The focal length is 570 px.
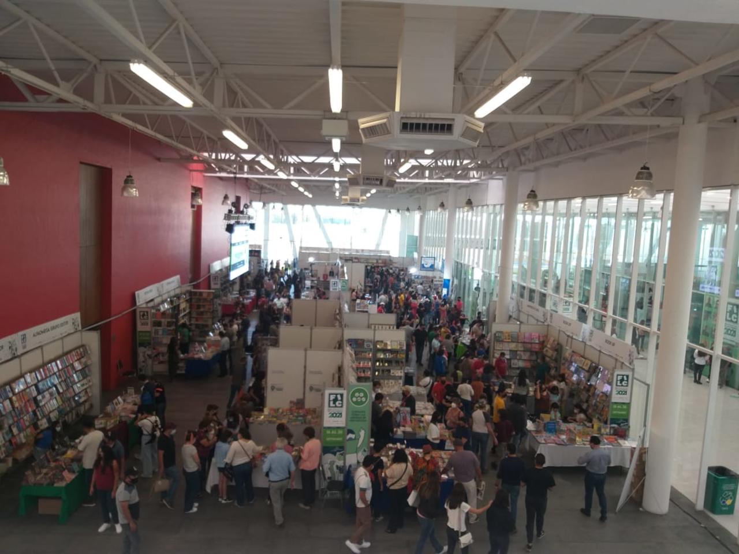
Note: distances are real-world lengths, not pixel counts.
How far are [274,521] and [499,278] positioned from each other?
36.3 feet

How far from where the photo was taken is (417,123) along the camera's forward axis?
5.49m

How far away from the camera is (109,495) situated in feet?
23.4

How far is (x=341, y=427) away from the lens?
321 inches

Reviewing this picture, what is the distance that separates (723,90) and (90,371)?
1184 centimetres

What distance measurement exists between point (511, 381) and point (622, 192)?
5.03m

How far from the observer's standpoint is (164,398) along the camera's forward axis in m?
9.94

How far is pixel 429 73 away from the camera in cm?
566

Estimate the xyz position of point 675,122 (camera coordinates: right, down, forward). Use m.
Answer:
(4.11, -2.08, 7.73)

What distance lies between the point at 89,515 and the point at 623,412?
858 cm

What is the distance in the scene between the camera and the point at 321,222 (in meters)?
40.9

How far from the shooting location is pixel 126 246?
13.8 meters

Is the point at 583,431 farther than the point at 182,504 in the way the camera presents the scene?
Yes

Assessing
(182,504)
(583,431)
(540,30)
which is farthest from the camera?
(583,431)

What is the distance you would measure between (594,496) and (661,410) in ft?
5.67

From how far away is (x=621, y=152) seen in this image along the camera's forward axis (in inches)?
479

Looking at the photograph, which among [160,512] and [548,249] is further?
[548,249]

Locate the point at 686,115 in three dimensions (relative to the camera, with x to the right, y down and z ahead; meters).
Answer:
(4.26, -2.17, 7.73)

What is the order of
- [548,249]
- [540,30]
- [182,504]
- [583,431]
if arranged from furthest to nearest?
[548,249]
[583,431]
[182,504]
[540,30]

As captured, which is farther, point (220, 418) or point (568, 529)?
point (220, 418)

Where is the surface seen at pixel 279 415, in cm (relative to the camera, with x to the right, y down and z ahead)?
(-145, 224, 927)

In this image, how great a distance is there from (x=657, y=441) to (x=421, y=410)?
3848 mm

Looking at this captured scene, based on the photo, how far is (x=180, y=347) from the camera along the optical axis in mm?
14367
